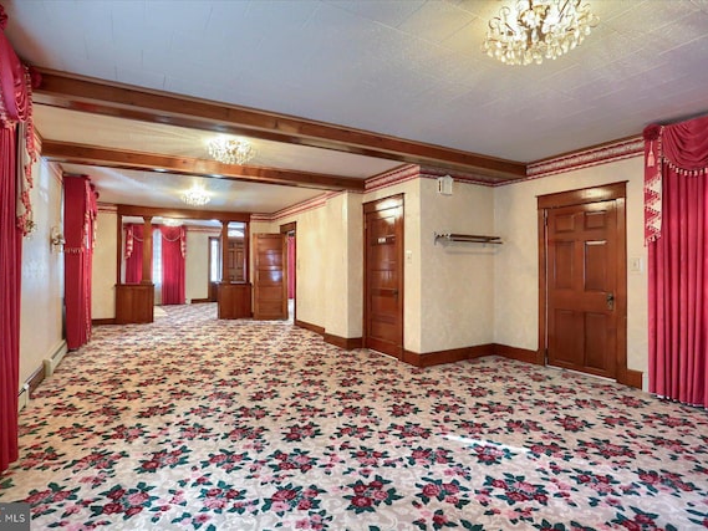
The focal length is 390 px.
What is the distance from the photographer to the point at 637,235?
4242 mm

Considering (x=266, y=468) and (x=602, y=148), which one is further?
(x=602, y=148)

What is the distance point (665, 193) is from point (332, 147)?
10.9 feet

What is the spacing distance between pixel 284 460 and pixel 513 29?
9.50 ft

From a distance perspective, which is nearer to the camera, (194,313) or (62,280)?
(62,280)

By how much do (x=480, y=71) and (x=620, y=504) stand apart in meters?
2.81

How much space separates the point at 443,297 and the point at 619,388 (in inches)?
83.4

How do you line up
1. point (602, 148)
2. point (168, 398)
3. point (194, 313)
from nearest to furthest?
1. point (168, 398)
2. point (602, 148)
3. point (194, 313)

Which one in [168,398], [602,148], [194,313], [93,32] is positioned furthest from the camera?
[194,313]

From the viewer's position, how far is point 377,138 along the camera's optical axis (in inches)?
163

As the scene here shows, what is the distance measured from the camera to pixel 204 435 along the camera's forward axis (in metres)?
2.91

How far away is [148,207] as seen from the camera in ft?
28.0

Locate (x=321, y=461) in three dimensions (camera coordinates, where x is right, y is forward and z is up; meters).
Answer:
(-0.22, 2.55, -1.29)

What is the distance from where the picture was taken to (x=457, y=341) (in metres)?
5.42

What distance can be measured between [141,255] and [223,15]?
39.0 feet

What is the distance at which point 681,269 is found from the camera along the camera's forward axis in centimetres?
382

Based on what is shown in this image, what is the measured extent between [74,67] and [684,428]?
5339 millimetres

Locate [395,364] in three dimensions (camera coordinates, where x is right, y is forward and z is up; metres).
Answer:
(0.53, 5.15, -1.31)

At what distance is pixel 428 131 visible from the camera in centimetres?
400

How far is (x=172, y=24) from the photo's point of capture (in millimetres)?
2182

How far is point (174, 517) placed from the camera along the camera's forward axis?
6.42 ft

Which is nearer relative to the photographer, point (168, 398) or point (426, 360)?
point (168, 398)

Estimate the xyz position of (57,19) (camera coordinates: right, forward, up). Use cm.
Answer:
(-165, 212, 137)
